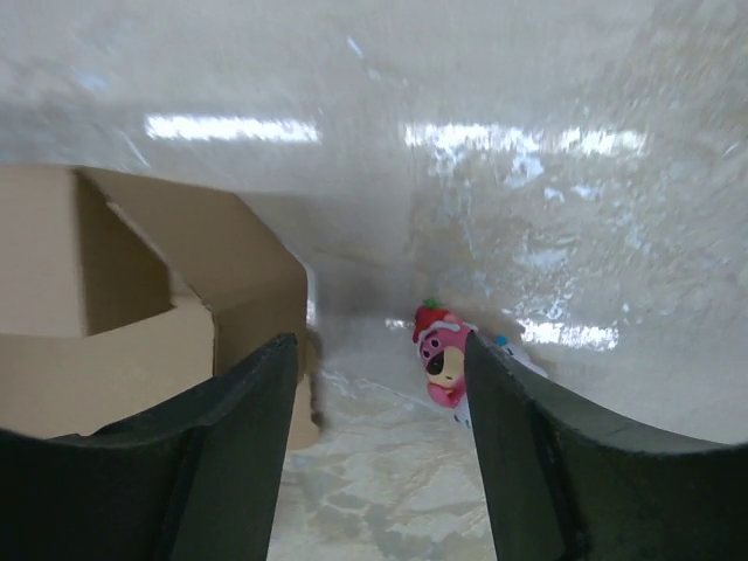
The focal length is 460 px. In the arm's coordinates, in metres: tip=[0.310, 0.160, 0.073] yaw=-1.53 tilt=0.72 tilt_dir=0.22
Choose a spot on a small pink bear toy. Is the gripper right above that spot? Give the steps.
Small pink bear toy: at (440, 333)
Where the gripper would land: (402, 302)
Offset right in the image ≈ 0.018 m
Offset up in the image ≈ -0.009 m
Image right, in the arm's axes = (cos(yaw), sin(yaw)) = (cos(-1.53), sin(-1.53)) = (0.041, -0.999)
Image up, in the arm's axes = (-sin(yaw), cos(yaw)) = (0.999, 0.041)
Move = offset right · image right + offset up · image up = 0.018 · (0.041, -0.999) + (-0.009) · (0.999, 0.041) = (-0.008, -0.018) m
Goal = tip + move = (0.310, 0.160) + (-0.008, -0.018) = (0.302, 0.142) m
Length of the move = √((-0.008)² + (-0.018)²) = 0.01970 m
Lined up (within 0.02 m)? 0.01970 < 0.02, so yes
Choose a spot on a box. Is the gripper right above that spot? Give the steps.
Box: at (68, 321)
Where the gripper would land: (402, 302)
Offset right in the image ≈ -0.087 m
Offset up in the image ≈ 0.011 m, ignoring height (the point only appears below the landing spot because of the viewpoint)
Image right, in the arm's axes = (cos(yaw), sin(yaw)) = (cos(-1.53), sin(-1.53)) = (0.041, -0.999)
Image up, in the arm's axes = (-sin(yaw), cos(yaw)) = (0.999, 0.041)
Move = offset right · image right + offset up · image up = -0.087 · (0.041, -0.999) + 0.011 · (0.999, 0.041) = (0.007, 0.087) m
Goal = tip + move = (0.310, 0.160) + (0.007, 0.087) = (0.317, 0.247) m
Length of the move = √(0.007² + 0.087²) = 0.087 m
Lined up (within 0.02 m)? 0.087 ≥ 0.02, so no
